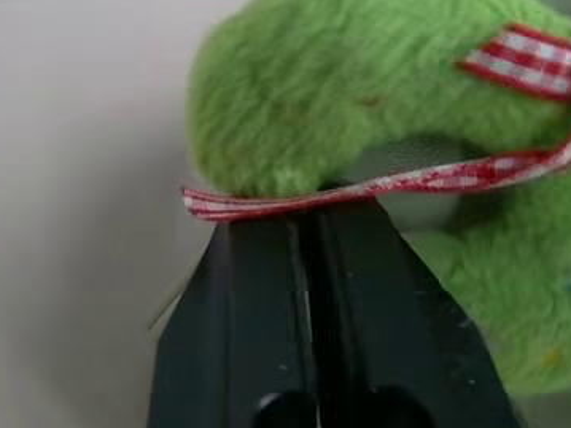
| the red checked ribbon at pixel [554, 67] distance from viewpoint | 8.2 centimeters |
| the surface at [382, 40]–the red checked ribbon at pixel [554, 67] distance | 2.3 centimeters |
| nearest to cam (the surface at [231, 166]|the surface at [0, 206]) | the surface at [231, 166] |
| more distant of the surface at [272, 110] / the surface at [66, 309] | the surface at [66, 309] |
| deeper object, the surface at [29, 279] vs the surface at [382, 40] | the surface at [29, 279] |
